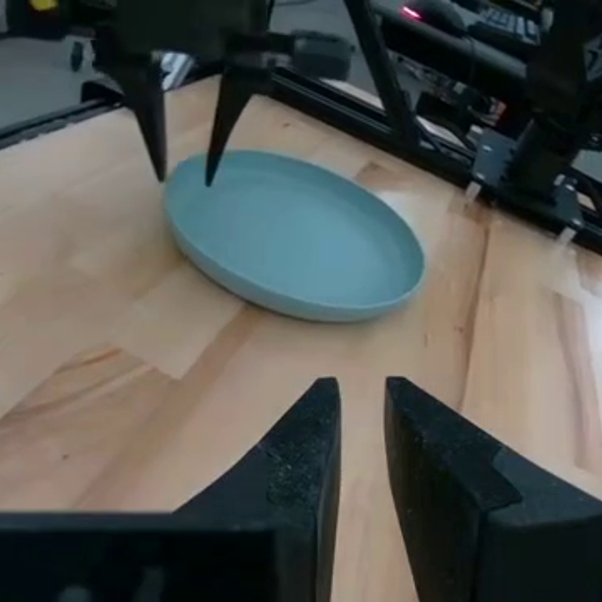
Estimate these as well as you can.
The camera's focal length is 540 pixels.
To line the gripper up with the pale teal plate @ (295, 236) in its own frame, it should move 27 millimeters left and 35 millimeters down.
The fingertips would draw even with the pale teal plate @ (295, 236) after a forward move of 285 millimeters.
